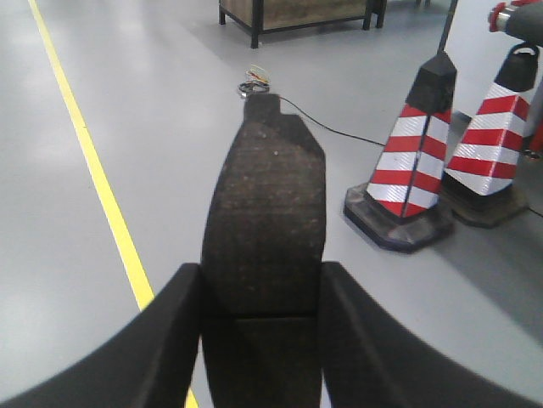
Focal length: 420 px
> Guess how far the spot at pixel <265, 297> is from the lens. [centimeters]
11.8cm from the camera.
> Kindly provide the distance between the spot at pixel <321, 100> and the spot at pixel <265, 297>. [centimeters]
It comes to 244.6cm.
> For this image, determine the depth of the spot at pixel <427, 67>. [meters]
It's 1.314m away.
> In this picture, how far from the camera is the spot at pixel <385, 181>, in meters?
Close to 1.562m.
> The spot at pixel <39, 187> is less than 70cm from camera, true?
No.
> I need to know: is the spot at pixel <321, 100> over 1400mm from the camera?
Yes.
